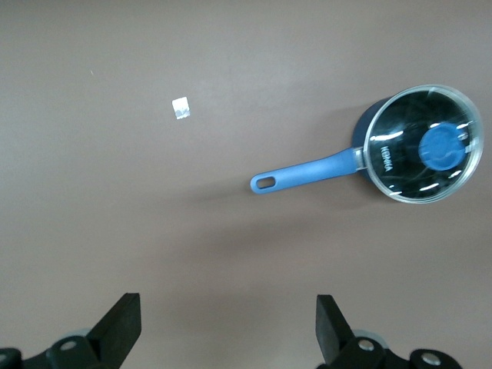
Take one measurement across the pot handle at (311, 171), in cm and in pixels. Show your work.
Real span ≈ 16.5 cm
Endpoints: (251, 189), (357, 158)
Apparent span = √((357 − 251)² + (189 − 158)²) = 110 px
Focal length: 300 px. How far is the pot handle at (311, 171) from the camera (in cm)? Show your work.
Distance = focal length × real span ÷ apparent span = 300 × 16.5 ÷ 110 = 45.0 cm
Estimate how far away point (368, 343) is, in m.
0.104
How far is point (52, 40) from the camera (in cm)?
48.4
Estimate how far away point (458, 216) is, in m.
0.536
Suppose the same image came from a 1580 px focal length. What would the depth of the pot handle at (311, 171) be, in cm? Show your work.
Distance = focal length × real span ÷ apparent span = 1580 × 16.5 ÷ 110 = 237.0 cm
